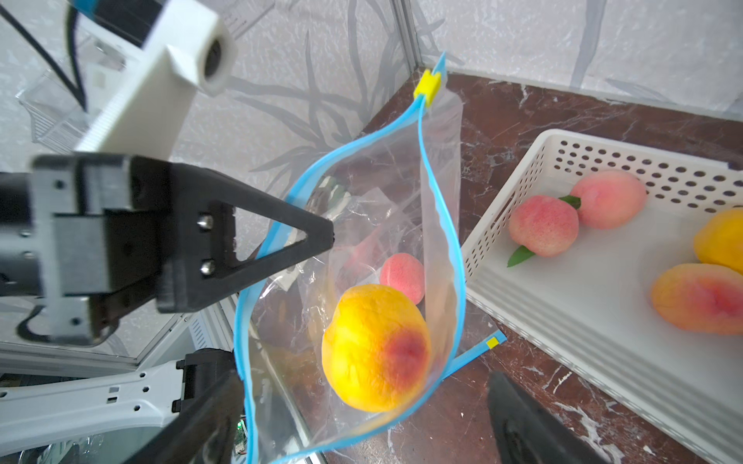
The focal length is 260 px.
**Question:** Relative to the gripper, how far over to the left or right is the white basket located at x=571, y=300?
**Answer:** Right: 10.6 inches.

**Question:** How far sideways must you move the gripper to be aligned with the peach located at x=612, y=194?
**Answer:** Right: 11.9 inches.

**Question:** Determine if the end effector, advanced 20 inches along its pointing direction, would still be short of the peach located at x=612, y=194. True or false?
**Answer:** False.

**Question:** Given the gripper's current pointing direction, how far ahead of the fingertips is the white basket?
**Answer:** ~8.2 inches.

